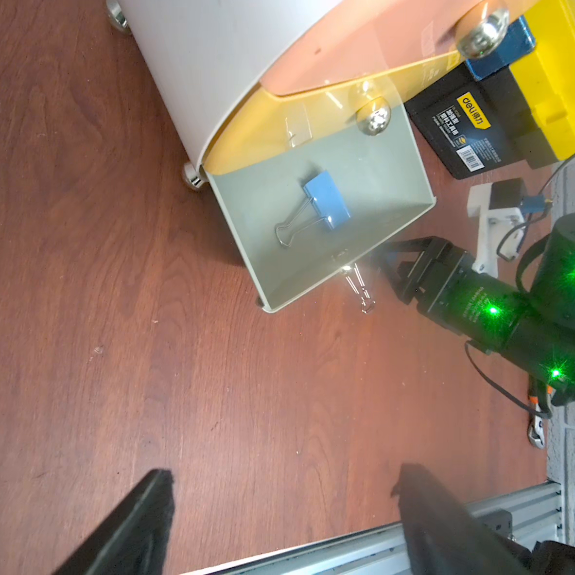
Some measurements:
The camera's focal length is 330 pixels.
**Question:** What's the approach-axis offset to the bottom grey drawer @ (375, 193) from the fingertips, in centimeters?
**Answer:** About 29.1 centimeters along the axis.

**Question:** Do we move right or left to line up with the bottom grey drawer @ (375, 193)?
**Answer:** Right for the bottom grey drawer @ (375, 193).

